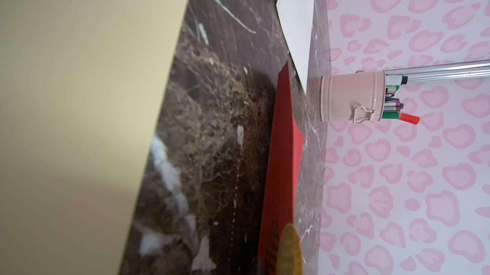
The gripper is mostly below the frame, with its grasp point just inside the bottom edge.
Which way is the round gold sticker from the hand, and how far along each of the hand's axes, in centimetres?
Right by 0.6 cm, up by 2.5 cm, back by 1.6 cm.

